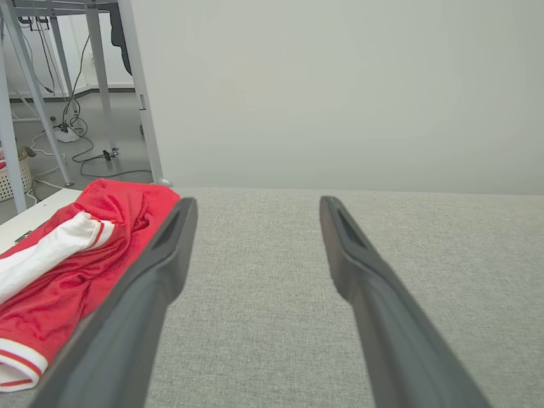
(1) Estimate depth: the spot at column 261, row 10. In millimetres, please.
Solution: 544
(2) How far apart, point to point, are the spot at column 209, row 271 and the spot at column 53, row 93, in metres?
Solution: 2.907
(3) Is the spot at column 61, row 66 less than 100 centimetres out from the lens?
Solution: no
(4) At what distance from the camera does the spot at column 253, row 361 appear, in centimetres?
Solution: 23.7
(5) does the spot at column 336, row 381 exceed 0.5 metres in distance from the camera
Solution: no
